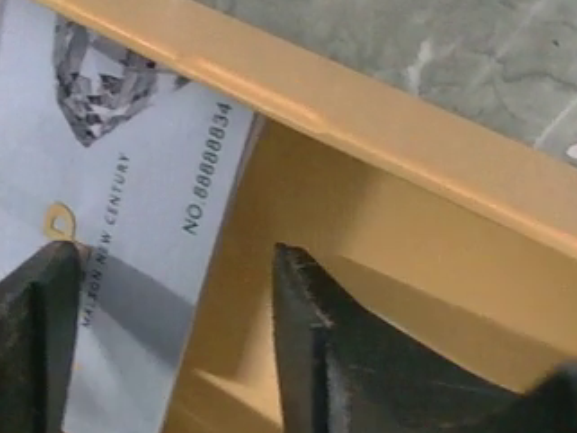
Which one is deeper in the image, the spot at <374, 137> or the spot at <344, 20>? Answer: The spot at <344, 20>.
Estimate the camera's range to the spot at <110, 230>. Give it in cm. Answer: Approx. 14.3 cm.
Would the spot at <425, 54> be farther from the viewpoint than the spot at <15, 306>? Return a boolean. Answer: True
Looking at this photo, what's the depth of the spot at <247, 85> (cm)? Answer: Approx. 11.0 cm.
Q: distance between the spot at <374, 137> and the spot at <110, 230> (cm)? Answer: Approx. 5.9 cm.
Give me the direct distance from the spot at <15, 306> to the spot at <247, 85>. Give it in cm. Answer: Approx. 4.5 cm.
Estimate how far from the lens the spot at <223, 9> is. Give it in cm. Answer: Approx. 15.8 cm.
